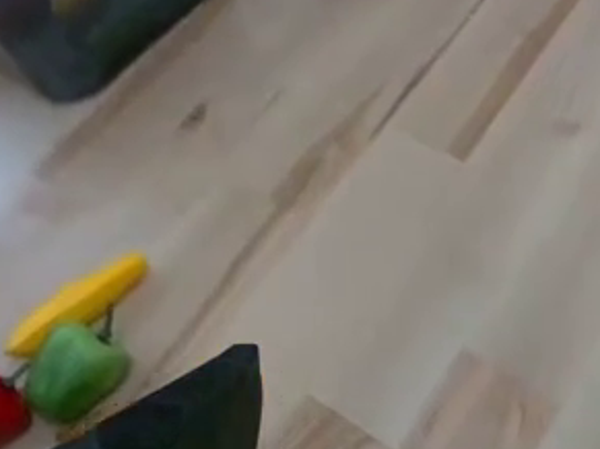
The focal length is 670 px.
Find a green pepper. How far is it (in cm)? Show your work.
Location: (81, 363)
Endpoints: (44, 344), (101, 401)
Span in pixels = √((101 − 44)² + (401 − 344)²) = 81 px
Actual span ≈ 3.0 cm
Distance = focal length × actual span / span in pixels = 670 × 3.0 / 81 = 24.8 cm
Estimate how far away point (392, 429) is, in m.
0.255
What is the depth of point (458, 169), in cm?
31.1
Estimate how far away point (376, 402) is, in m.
0.260
